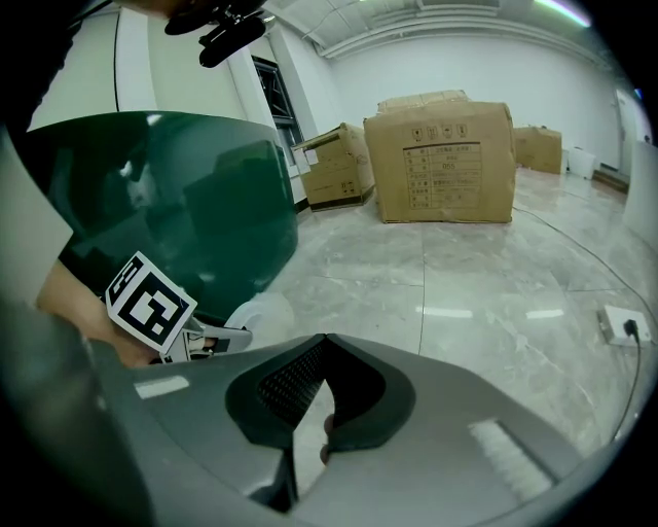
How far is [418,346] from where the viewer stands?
0.770ft

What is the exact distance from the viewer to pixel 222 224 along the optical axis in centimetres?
34.9

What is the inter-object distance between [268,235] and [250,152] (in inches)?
10.79

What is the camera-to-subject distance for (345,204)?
1.09 m

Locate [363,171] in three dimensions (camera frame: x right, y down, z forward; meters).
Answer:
(0.264, -0.643, 0.991)

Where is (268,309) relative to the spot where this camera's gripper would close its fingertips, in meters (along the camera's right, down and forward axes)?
(-0.090, 0.027, 0.144)

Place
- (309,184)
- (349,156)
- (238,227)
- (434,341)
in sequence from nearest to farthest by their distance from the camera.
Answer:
(434,341), (238,227), (349,156), (309,184)

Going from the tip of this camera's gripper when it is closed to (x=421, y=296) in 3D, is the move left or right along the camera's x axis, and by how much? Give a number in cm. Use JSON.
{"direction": "right", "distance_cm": 22.3}

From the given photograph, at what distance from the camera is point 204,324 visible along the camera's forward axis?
0.487ft

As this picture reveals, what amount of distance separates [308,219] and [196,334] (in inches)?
41.85

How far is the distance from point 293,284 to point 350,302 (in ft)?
0.70

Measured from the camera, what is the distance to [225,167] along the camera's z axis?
32.3 centimetres

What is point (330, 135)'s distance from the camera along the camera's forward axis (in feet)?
2.67

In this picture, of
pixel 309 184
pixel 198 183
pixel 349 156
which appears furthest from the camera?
pixel 309 184

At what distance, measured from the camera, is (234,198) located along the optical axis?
1.219ft

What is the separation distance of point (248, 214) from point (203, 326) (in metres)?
0.37

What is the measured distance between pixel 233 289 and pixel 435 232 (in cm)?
70.2

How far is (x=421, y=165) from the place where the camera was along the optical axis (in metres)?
0.46

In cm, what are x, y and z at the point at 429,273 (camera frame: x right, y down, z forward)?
(27.1, 2.8, 36.4)

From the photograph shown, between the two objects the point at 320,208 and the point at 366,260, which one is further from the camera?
the point at 320,208

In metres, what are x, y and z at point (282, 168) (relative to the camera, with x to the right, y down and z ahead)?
(-0.173, -0.374, 0.551)

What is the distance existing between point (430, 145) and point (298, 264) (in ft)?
2.14

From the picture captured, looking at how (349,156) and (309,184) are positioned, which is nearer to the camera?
(349,156)

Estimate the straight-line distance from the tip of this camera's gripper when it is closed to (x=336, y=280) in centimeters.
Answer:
35.4

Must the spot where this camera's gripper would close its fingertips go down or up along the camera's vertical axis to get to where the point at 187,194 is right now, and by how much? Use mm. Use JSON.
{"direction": "up", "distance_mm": 199}

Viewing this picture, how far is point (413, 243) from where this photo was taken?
493mm

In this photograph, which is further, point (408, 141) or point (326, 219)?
point (326, 219)
